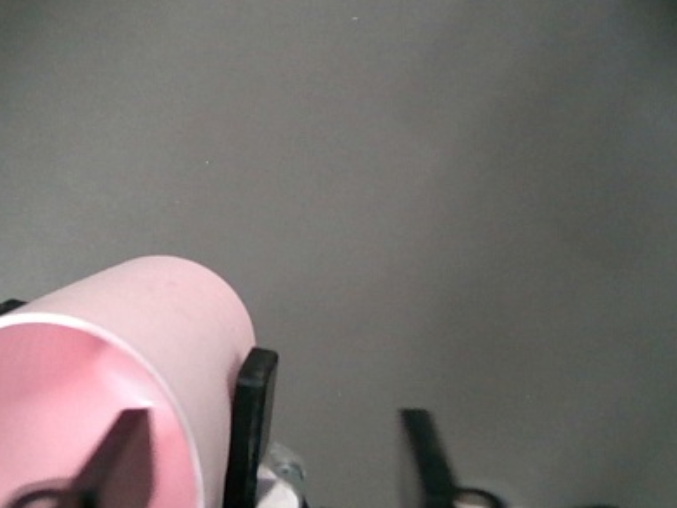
Input: How far from the camera would you say the spot at pixel (x=365, y=134) is?
Output: 21.1 in.
Input: Which lies at a shorter distance from the camera: the spot at pixel (x=507, y=422) or the spot at pixel (x=429, y=486)?
Output: The spot at pixel (x=429, y=486).
Input: Say the depth of the spot at pixel (x=47, y=240).
Output: 21.9 in.
Input: What's the z-distance of the spot at pixel (x=525, y=132) from the camera?
Output: 21.2 in.
Input: Which of the spot at pixel (x=530, y=366) and the spot at pixel (x=118, y=371) is at the front, depth-wise?
Output: The spot at pixel (x=118, y=371).
